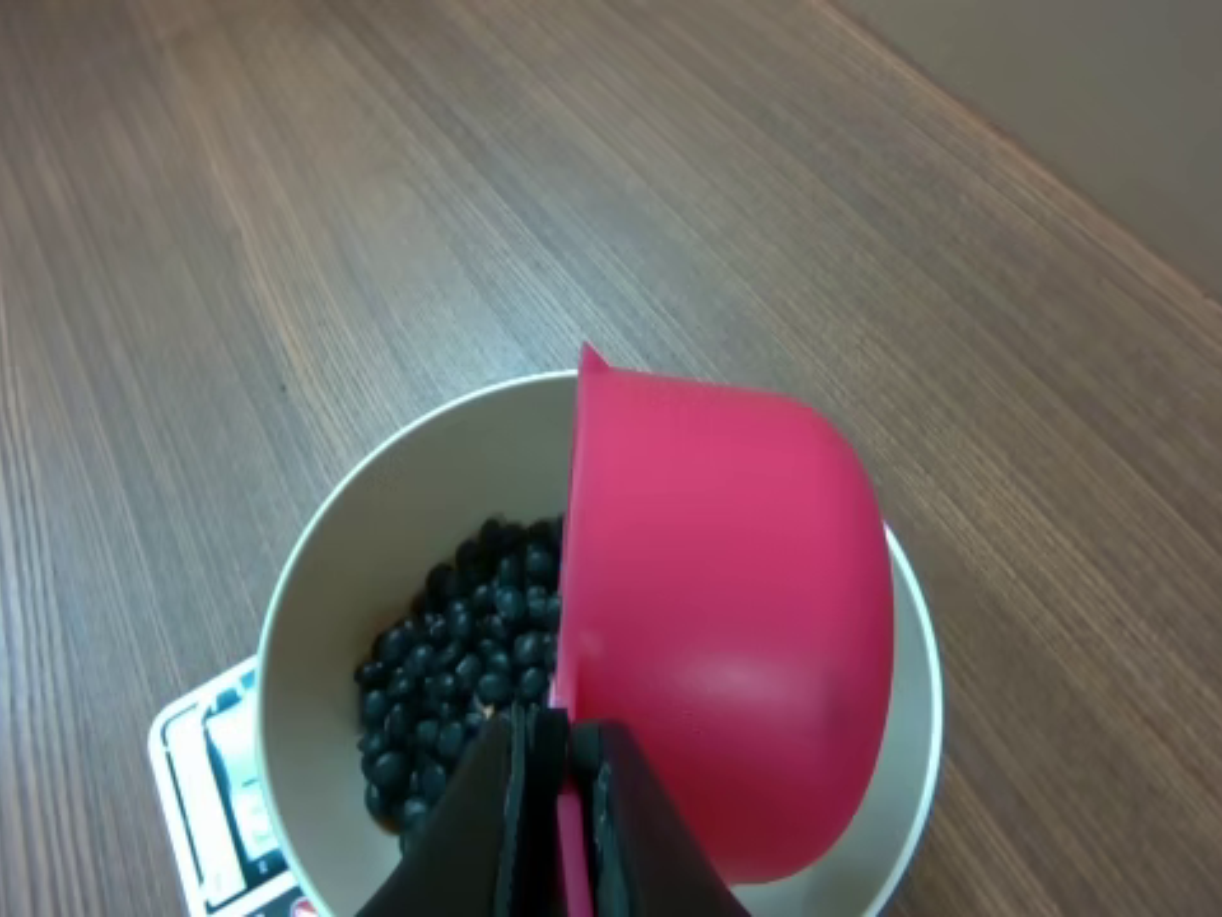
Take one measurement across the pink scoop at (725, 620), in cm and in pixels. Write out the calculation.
Actual size ≈ 4.8 cm
Opposite edges: (566, 606), (893, 636)
Size in pixels = √((893 - 566)² + (636 - 606)²) = 328 px
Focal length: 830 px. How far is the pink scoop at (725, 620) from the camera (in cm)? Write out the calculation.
Distance from the camera = focal length · actual size / size in pixels = 830 · 4.8 / 328 = 12.1 cm
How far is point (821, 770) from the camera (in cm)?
11.4
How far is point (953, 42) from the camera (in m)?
0.459
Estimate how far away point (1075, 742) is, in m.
0.277
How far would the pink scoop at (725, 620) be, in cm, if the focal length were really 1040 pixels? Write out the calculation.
Distance from the camera = focal length · actual size / size in pixels = 1040 · 4.8 / 328 = 15.2 cm
